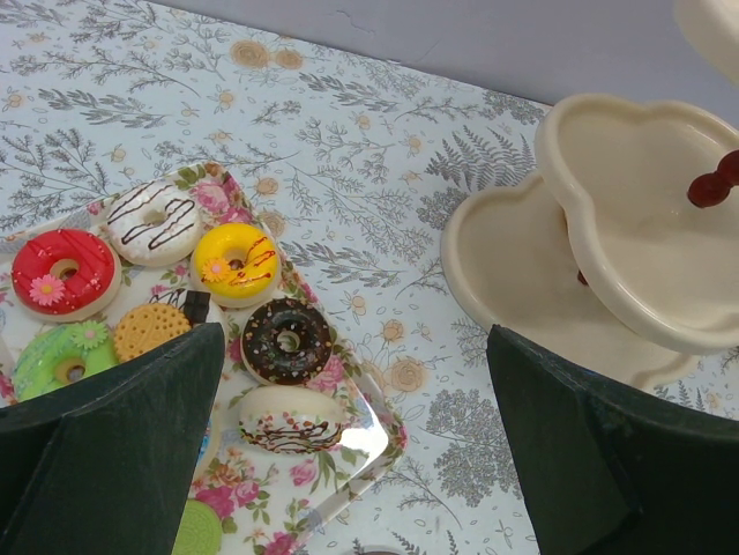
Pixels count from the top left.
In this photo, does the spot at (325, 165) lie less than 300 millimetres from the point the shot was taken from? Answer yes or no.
No.

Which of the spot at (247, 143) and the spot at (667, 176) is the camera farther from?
The spot at (247, 143).

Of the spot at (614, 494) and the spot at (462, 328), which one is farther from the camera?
The spot at (462, 328).

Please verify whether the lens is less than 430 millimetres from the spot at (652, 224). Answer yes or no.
Yes.

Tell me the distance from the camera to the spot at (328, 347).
Around 338 millimetres.

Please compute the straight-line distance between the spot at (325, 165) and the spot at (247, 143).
Around 75 millimetres.

